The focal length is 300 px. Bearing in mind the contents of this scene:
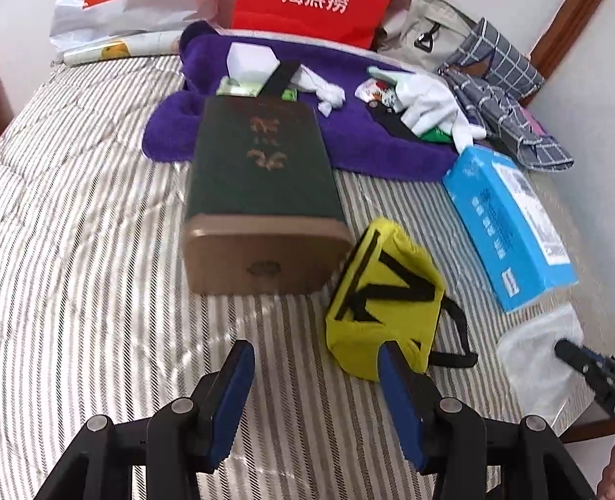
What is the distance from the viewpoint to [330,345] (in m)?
0.162

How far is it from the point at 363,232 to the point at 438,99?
0.692 feet

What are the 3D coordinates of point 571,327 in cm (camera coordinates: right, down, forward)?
(23.0, 6.3, 18.0)

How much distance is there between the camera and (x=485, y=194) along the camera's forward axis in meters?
0.237

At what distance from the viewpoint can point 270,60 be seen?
28.3 cm

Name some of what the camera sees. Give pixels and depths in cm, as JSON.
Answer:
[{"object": "dark green box", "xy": [262, 195], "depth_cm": 13.9}, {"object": "beige backpack", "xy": [424, 24], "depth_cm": 38.2}, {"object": "yellow pouch", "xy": [385, 293], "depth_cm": 18.8}, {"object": "purple towel", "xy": [370, 146], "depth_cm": 24.1}, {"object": "blue carton", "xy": [507, 225], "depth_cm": 21.5}]

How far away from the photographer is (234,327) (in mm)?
166

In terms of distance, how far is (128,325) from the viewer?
0.149 metres

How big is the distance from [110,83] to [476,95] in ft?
1.656

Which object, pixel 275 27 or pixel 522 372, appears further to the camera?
pixel 275 27

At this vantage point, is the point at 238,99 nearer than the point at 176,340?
No

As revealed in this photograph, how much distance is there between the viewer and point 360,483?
13.4 cm

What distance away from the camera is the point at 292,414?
0.149m

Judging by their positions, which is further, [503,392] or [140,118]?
[140,118]

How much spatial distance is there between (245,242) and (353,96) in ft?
0.957

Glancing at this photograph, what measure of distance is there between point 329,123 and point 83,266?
0.253 metres

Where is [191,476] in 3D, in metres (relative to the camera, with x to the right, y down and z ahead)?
(-0.028, 0.052, 0.052)

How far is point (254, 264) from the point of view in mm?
148
